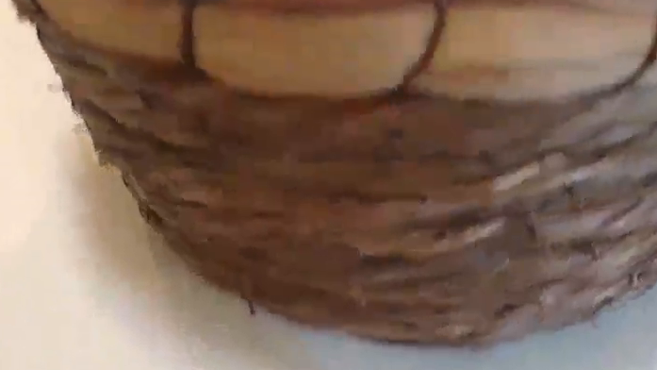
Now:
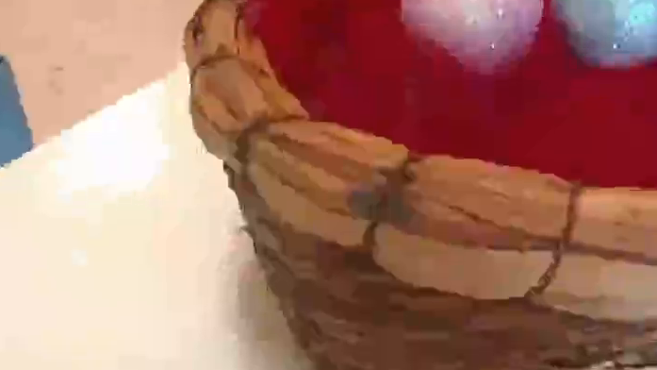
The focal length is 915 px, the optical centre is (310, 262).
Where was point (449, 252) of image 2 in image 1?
[293, 31]
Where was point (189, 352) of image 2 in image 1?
[26, 256]
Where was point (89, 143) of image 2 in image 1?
out of view
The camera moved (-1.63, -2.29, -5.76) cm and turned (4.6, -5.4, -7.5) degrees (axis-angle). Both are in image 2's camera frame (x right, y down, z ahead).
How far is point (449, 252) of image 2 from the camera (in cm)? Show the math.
Same point in image 1: (293, 31)
Lens distortion: small
With the camera's turn undone = (293, 31) rotated by (-4.6, 5.4, 7.5) degrees = (404, 112)
Parallax in y = 112 − 252 = -140 px
Pixels from centre = 112 − 262 = -150 px
Depth = (focal length × move down − pixels from centre × move ahead) / parallax = (915 × (-2.29) − (-150) × (-5.76)) / (-140) = (-2095.35 − 864) / (-140) = -2959.35 / (-140) = 21.1 cm
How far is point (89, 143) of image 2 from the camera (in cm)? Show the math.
Same point in image 1: out of view, so can't triangulate
Depth ≈ 43.6 cm
